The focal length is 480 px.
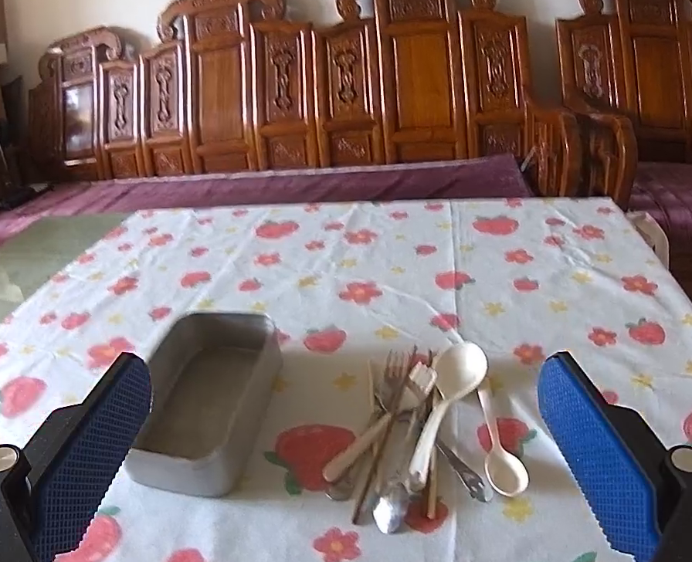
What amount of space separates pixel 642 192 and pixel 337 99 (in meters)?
0.975

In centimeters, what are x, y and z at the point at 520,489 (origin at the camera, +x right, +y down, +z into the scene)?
(13.8, 17.1, 34.0)

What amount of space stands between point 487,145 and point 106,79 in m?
1.495

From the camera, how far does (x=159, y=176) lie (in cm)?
168.3

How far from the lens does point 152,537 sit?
1.081 ft

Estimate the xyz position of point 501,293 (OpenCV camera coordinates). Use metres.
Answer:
(0.200, 0.019, 0.594)

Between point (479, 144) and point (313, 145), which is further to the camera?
point (313, 145)

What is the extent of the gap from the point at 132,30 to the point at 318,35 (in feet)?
2.633

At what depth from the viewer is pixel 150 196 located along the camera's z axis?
147.5 centimetres

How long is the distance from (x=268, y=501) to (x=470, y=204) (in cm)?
66.1

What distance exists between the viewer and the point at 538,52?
133.5 cm

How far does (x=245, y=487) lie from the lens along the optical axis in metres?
0.378

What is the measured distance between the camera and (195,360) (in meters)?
0.533

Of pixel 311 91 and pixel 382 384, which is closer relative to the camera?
pixel 382 384

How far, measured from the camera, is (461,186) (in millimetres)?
1231

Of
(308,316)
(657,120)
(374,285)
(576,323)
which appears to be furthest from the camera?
(657,120)

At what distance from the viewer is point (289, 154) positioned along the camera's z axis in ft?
5.124
